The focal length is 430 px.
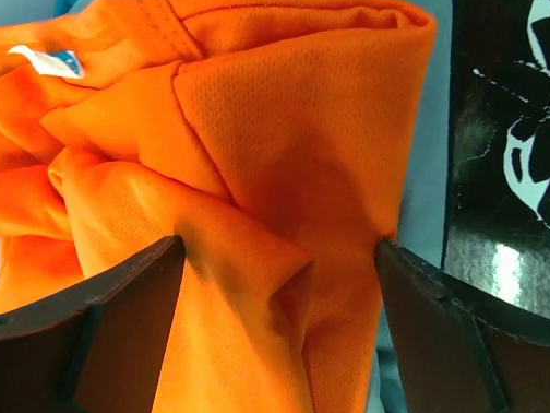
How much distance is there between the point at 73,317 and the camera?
7.8cm

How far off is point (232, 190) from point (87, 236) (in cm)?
6.9

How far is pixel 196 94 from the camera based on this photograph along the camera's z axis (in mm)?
121

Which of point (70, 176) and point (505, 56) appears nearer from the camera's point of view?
point (505, 56)

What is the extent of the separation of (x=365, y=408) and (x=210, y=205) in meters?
0.093

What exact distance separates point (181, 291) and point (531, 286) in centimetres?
12.2

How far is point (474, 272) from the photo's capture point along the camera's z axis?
0.158 meters

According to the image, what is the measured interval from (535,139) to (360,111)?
0.193 feet

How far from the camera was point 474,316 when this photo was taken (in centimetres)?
7.9

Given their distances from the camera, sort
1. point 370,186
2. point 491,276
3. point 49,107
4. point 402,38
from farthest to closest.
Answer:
1. point 49,107
2. point 491,276
3. point 370,186
4. point 402,38

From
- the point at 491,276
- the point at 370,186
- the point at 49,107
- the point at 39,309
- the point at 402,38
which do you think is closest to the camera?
the point at 39,309

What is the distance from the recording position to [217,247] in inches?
5.25

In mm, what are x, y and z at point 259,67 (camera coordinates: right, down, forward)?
(-4, -38, 114)

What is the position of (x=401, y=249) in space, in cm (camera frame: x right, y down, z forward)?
(3.8, 1.3, 12.7)

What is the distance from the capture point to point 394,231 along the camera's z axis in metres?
0.139

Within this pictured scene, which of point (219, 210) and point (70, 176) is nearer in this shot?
point (219, 210)

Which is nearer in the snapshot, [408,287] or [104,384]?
[104,384]

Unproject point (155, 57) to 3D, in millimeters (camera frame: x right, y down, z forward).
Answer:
(-38, -48, 135)

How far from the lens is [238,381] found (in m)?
0.142

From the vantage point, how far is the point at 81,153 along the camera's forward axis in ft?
0.586

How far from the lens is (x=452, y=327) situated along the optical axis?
82 millimetres

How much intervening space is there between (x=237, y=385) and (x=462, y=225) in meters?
0.097

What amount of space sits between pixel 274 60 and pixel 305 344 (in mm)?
91
